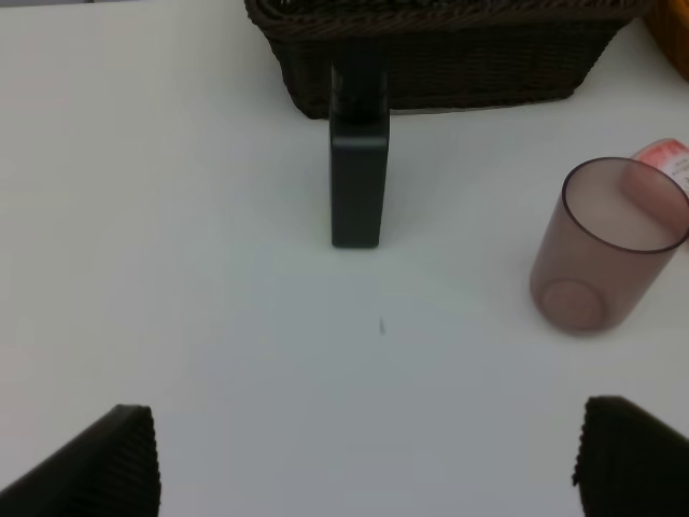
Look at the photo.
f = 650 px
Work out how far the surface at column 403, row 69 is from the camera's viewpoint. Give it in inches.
Around 19.3 in

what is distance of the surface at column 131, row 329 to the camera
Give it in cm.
Around 40.7 cm

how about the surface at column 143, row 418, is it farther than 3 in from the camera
Yes

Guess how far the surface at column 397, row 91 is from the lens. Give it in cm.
Around 51.1 cm

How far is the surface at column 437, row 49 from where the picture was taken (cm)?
Around 47.3 cm

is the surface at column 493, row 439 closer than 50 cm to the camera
Yes

